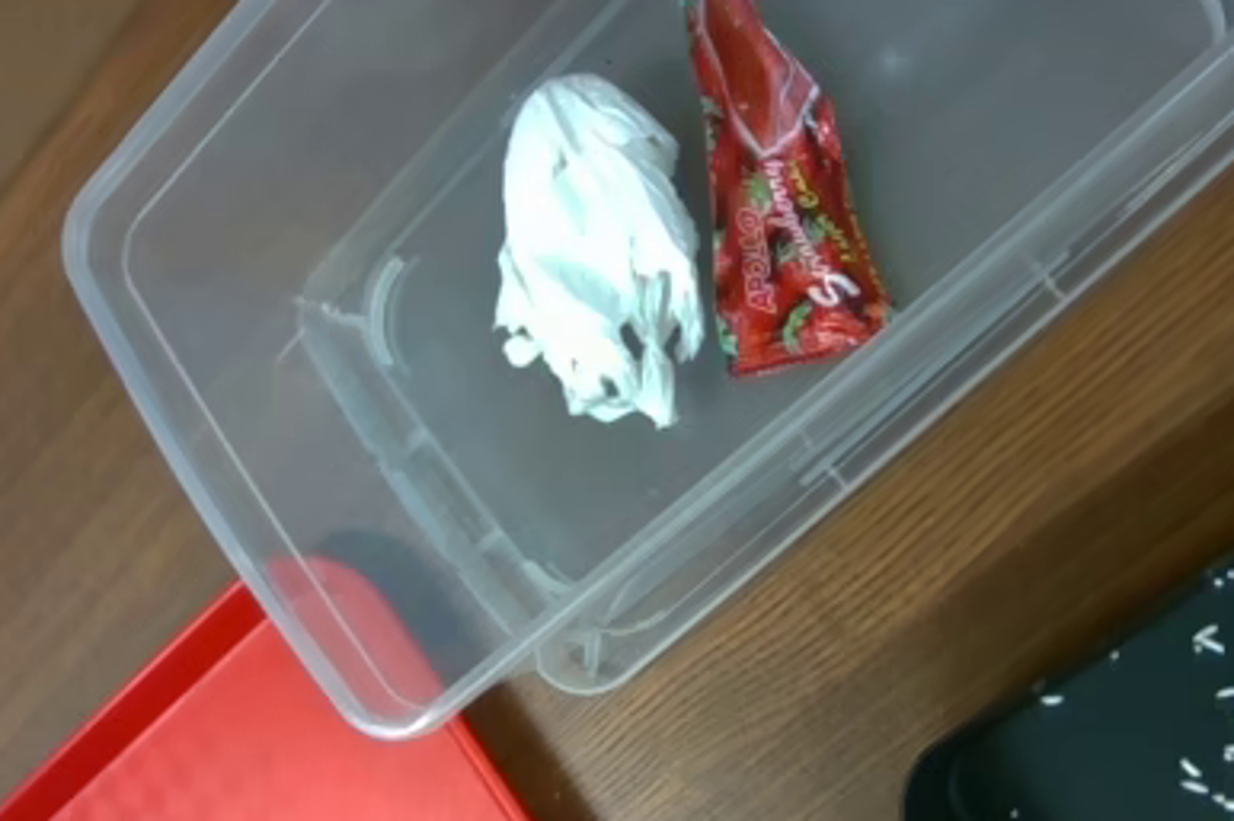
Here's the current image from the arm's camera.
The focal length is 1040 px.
> Assuming the camera doesn't move, which way should the black tray near (1053, 819) be pushed sideways so it sits in the horizontal centre of the image?
A) left
B) right
A
> pick one, left or right: which side of the red wrapper is the black tray near (1053, 819) on in the picture?
A) left
B) right
B
> Is the white tissue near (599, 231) too wide for a 10 cm grip?
A) Yes
B) No
B
> So if the black tray near (1053, 819) were to go to where the white tissue near (599, 231) is, what's that move in the camera's left/right, up/down and forward/back?
A) right by 13.5 cm, down by 17.7 cm, forward by 1.0 cm
B) left by 13.5 cm, down by 17.7 cm, forward by 1.0 cm
C) right by 13.5 cm, up by 17.7 cm, forward by 1.0 cm
D) left by 13.5 cm, up by 17.7 cm, forward by 1.0 cm
D
